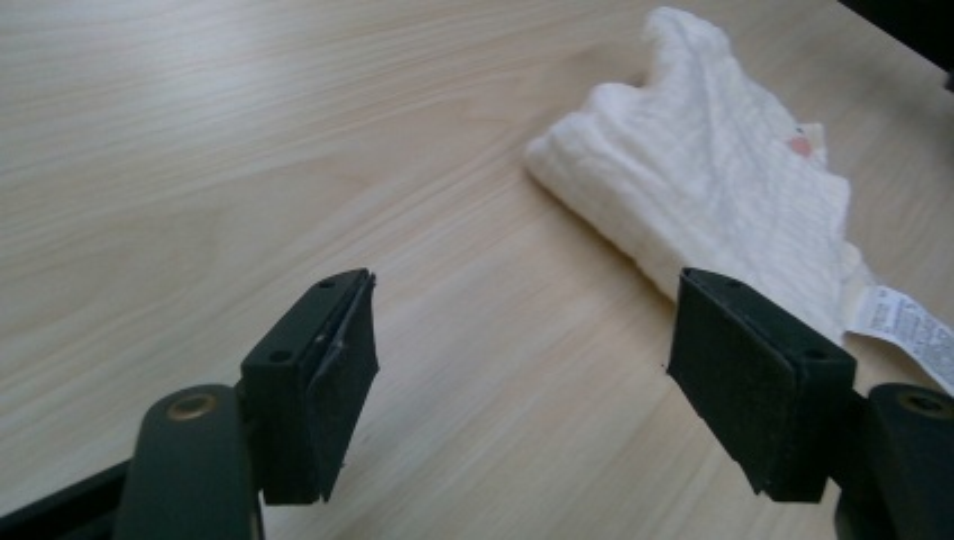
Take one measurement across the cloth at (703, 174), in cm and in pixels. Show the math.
Real size ~ 15.2 cm
Opposite edges: (605, 83), (852, 313)
Size in the image = sqrt((852 - 605)**2 + (313 - 83)**2) = 338 px
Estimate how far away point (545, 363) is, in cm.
17.1
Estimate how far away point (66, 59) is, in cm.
18.5
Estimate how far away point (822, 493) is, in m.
0.07
